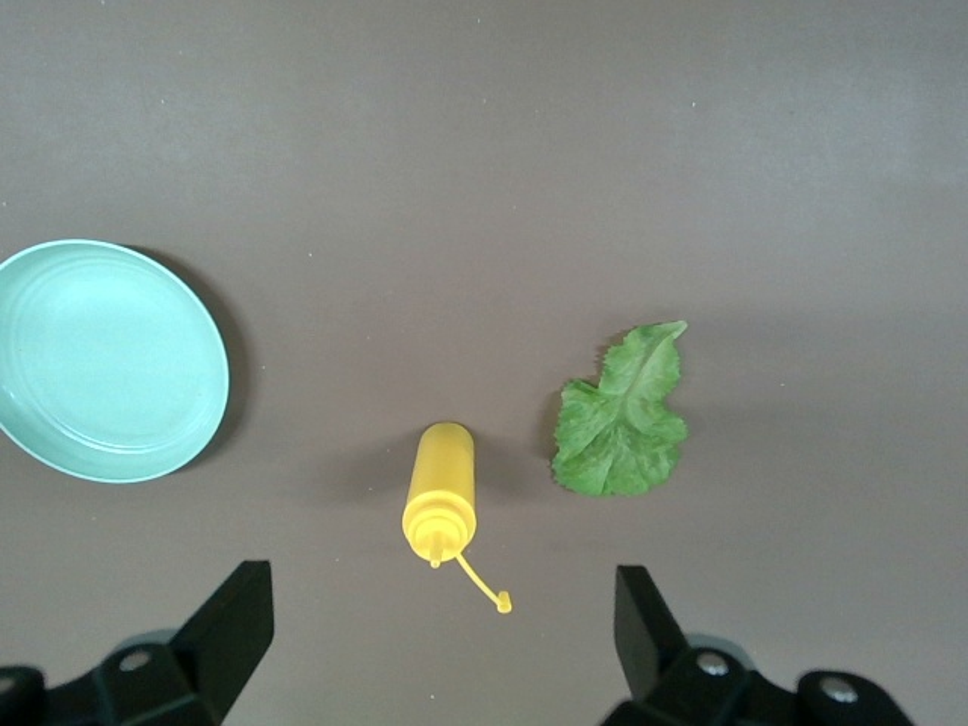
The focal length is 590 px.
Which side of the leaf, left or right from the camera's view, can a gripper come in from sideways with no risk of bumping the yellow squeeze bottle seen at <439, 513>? right
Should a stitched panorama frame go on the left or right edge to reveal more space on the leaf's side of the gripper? right
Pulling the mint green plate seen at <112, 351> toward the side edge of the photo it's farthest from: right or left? right
